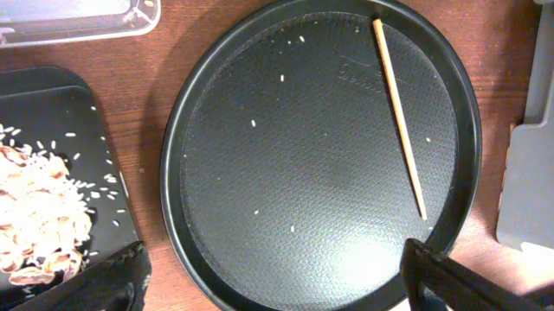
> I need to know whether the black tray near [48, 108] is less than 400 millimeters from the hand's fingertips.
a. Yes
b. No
a. Yes
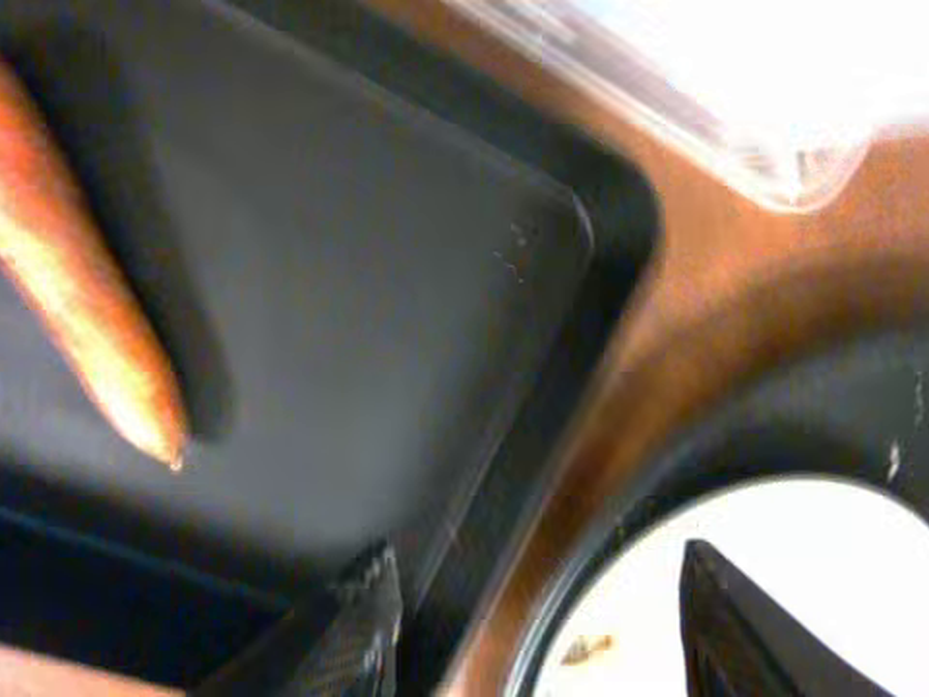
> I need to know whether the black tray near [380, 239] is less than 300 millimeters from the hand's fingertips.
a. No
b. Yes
b. Yes
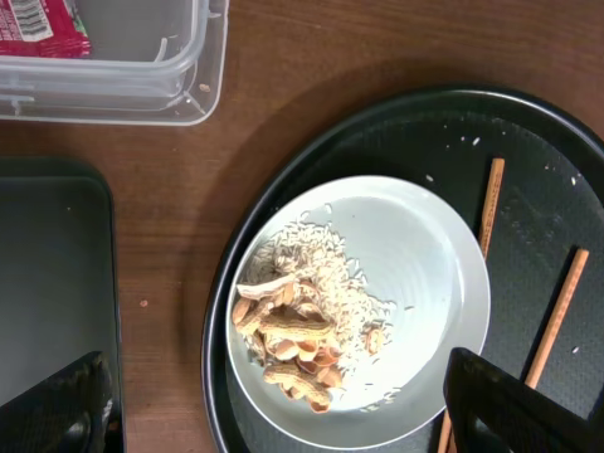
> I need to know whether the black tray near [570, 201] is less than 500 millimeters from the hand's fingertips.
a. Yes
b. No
a. Yes
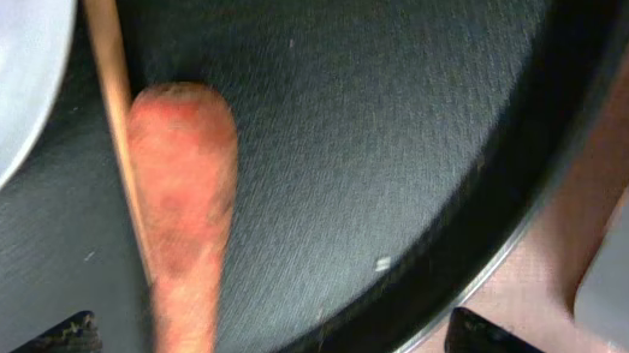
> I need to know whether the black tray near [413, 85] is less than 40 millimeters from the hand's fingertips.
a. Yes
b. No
b. No
